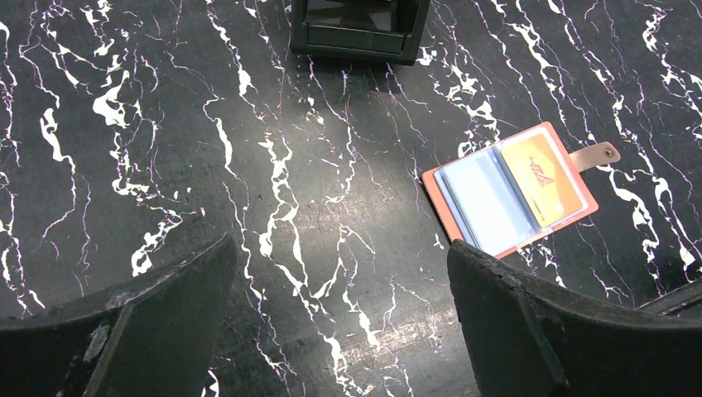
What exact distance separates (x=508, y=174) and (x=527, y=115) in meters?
0.081

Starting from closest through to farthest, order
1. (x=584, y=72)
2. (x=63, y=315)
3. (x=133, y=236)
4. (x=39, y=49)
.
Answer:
1. (x=63, y=315)
2. (x=133, y=236)
3. (x=39, y=49)
4. (x=584, y=72)

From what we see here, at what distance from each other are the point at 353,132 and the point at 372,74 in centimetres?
6.9

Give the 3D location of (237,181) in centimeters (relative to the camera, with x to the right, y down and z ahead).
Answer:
(-9.9, -1.9, 32.9)

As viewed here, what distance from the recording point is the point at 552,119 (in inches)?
15.13

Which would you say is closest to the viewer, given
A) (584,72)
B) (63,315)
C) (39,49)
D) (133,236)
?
(63,315)

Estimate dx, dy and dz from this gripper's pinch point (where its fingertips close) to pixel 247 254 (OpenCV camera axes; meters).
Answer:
(-0.083, 0.029, 0.167)

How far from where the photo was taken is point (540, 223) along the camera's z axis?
34.3 cm

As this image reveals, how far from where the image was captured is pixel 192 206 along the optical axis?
1.049 ft

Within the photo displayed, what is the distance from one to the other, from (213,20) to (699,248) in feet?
1.832

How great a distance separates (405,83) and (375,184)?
114mm

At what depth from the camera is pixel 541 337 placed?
3.08 inches

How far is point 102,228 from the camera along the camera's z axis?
0.306m

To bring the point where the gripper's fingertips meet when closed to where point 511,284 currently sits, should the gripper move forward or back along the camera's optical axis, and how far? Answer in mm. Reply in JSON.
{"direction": "back", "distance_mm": 54}

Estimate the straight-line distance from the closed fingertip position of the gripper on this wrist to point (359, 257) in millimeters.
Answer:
182

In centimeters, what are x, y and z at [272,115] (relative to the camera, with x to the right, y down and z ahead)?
(-6.9, -8.4, 34.7)

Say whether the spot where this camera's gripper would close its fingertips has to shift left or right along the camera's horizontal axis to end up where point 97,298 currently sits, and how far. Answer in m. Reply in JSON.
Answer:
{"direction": "left", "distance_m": 0.057}

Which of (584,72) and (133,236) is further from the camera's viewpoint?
(584,72)

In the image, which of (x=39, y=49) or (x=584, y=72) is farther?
(x=584, y=72)

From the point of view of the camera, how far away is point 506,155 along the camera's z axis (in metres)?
0.355

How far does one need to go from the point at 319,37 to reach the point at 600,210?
0.333 m

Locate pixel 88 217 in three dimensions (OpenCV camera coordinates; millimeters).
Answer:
(-221, 14, 307)

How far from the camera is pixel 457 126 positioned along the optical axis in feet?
1.209

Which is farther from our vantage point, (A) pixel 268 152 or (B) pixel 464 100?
(B) pixel 464 100

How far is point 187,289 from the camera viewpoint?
10.5 centimetres

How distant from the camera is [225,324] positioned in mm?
302

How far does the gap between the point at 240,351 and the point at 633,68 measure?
0.523 m
